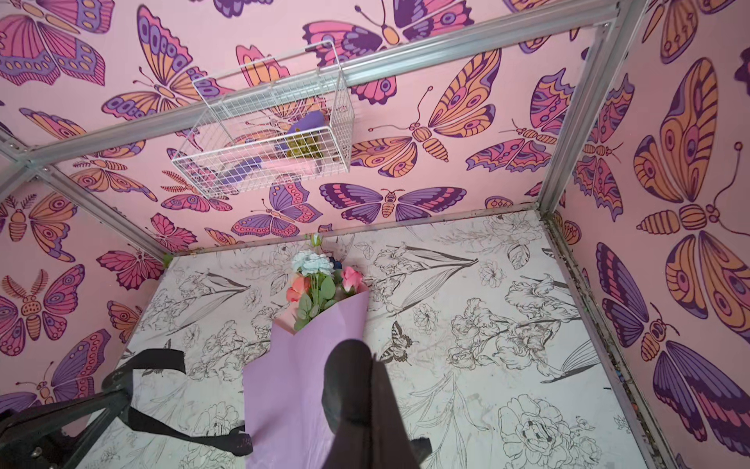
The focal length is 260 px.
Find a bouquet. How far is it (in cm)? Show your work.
Pixel: (324, 284)
Edges: (298, 253), (330, 306)
Span in the image = √((330 - 298)² + (306 - 253)²) = 62 px
Real span ≈ 15.6 cm
Depth = focal length · real span / span in the image = 260 · 15.6 / 62 = 65.4 cm
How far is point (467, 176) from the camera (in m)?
0.649
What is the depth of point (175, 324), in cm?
72.8
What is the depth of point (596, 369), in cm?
45.6
